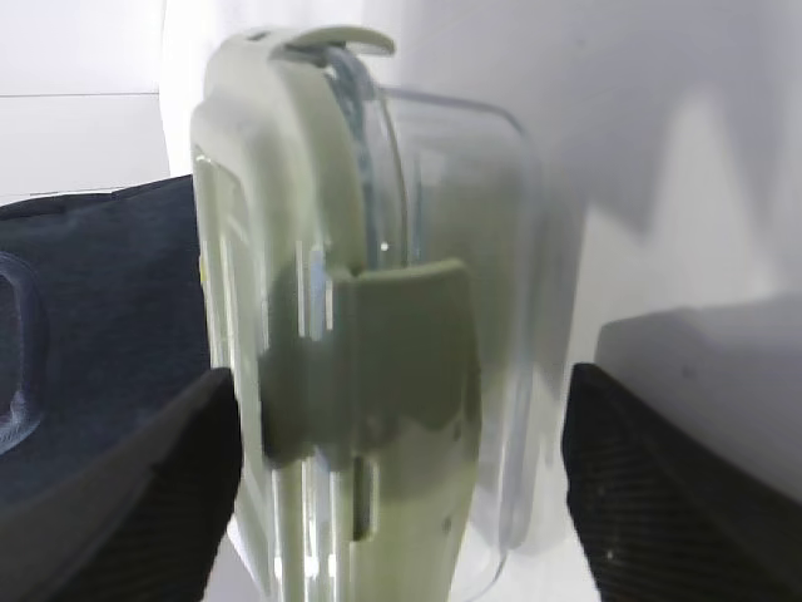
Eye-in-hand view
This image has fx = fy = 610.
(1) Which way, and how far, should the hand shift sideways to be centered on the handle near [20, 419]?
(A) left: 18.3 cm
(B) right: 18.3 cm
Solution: A
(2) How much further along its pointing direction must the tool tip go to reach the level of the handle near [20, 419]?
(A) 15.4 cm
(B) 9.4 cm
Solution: A
